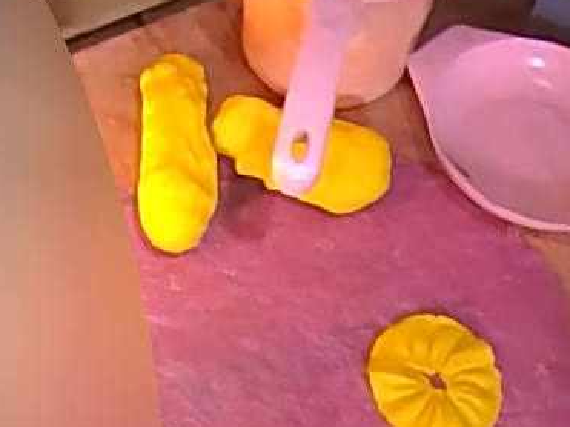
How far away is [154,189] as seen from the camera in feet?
1.809

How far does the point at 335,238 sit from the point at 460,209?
3.50 inches

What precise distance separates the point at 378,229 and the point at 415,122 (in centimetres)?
9.5

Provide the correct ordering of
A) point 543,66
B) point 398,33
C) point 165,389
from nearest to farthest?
1. point 165,389
2. point 398,33
3. point 543,66

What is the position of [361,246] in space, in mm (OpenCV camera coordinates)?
(48, 21, 595)

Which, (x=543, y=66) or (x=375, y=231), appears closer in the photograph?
(x=375, y=231)

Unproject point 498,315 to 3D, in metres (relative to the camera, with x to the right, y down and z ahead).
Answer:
(0.129, 0.062, 0.581)

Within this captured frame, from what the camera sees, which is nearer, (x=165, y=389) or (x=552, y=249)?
(x=165, y=389)

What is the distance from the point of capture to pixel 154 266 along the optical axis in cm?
56.7

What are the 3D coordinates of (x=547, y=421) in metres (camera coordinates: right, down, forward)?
(0.149, 0.119, 0.548)

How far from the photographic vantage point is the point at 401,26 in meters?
0.593

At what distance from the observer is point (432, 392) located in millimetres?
547

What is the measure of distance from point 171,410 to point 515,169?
0.954ft

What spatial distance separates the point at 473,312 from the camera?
0.581 m

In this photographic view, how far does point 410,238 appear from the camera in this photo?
0.607m

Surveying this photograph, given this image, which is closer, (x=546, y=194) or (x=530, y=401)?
(x=530, y=401)

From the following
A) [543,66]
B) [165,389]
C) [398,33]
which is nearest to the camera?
[165,389]

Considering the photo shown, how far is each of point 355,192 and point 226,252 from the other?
0.088 metres

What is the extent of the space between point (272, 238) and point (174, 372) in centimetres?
10.6

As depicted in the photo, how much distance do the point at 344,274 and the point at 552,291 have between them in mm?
130

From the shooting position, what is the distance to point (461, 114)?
673 mm

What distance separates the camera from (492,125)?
0.668 m

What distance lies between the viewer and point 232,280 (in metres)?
0.572
